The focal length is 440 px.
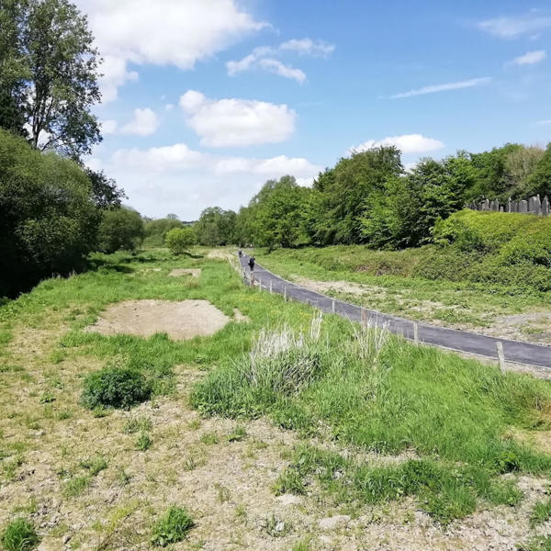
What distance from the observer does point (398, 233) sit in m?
43.8

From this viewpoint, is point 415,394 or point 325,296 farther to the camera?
point 325,296

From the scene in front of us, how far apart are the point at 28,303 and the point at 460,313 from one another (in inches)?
845

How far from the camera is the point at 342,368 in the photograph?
12.5 metres

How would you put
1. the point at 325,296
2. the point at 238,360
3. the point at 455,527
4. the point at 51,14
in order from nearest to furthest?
1. the point at 455,527
2. the point at 238,360
3. the point at 325,296
4. the point at 51,14

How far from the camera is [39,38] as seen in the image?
36375 millimetres

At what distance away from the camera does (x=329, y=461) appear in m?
8.07

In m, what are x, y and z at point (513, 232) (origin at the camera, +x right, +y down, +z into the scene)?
(16.22, -2.91, 30.05)

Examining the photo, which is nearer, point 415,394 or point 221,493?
point 221,493

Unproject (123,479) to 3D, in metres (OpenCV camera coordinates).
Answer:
(-2.65, 3.57, 7.71)

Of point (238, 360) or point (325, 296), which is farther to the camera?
point (325, 296)

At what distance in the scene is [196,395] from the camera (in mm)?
11266

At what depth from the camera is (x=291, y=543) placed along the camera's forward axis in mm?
6141

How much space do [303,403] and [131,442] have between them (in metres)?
4.04

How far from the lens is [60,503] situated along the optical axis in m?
7.05

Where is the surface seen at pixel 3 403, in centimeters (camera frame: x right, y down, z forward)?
(-666, 313, 1080)

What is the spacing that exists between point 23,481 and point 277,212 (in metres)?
68.8

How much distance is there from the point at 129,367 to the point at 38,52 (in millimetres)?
34820

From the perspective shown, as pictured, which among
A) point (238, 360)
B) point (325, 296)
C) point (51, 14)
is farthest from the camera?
point (51, 14)

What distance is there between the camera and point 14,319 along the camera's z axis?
19.2 m

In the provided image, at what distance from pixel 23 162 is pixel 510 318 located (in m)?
30.4

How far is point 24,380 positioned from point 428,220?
1432 inches

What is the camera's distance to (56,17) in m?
36.3
